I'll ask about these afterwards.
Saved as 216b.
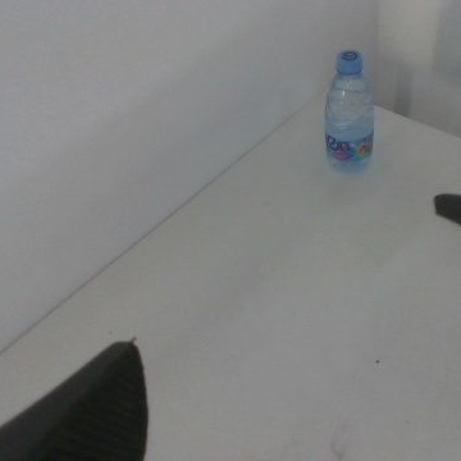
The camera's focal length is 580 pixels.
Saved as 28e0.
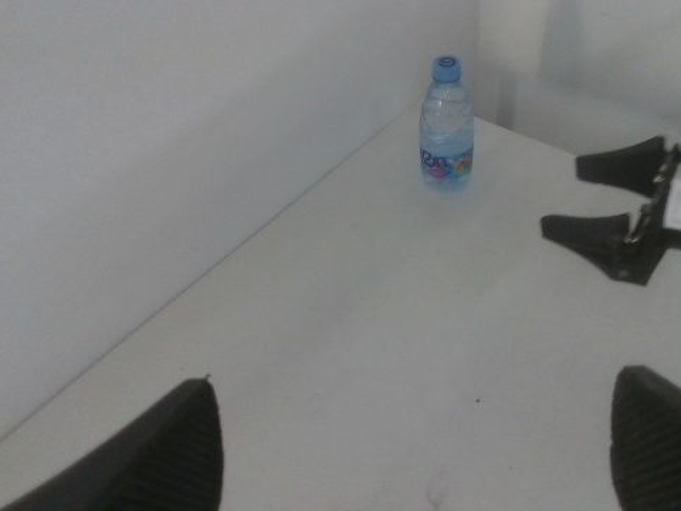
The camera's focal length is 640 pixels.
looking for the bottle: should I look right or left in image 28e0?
Right
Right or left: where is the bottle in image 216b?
Right
